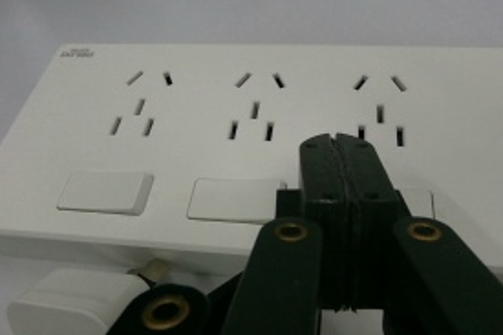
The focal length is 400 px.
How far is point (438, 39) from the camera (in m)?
0.187
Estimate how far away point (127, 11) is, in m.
0.217
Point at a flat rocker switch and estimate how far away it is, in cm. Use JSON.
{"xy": [105, 193], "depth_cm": 12.5}
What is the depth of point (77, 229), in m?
0.121
